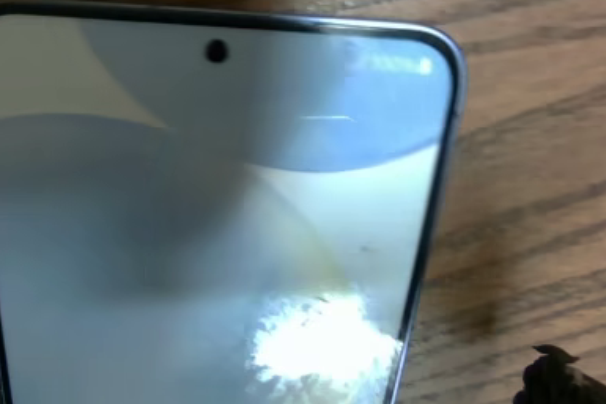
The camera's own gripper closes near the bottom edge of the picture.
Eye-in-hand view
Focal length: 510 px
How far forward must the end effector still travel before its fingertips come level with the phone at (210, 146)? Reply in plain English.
In the pointing direction, the distance still to close between the jaws and the phone at (210, 146) is 0.008 metres.
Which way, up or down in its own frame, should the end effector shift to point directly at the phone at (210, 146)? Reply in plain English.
For pointing at the phone at (210, 146), the required vertical shift in gripper coordinates is up.
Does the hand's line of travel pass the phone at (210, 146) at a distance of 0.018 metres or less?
no
